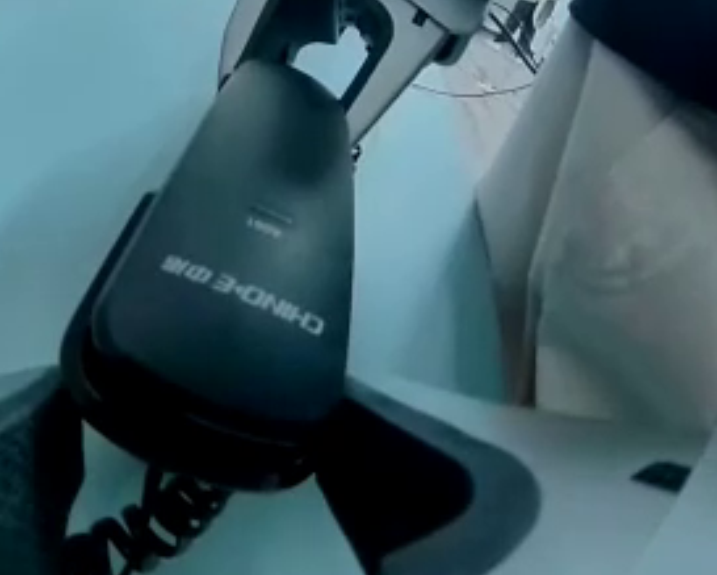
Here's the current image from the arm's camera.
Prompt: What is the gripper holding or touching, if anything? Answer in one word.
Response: Handset

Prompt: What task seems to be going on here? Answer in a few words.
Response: Moving a telephone handset

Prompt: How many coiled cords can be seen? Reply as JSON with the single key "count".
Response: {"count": 1}

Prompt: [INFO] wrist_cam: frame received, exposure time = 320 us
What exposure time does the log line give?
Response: The log line gives an exposure time of 320 us.

Prompt: How distant is the handset at (240, 269) from the surface at (135, 476) in mm?
Response: approx. 68 mm

Prompt: what depth is the surface at (148, 140) at
Use mm.
Response: approx. 179 mm

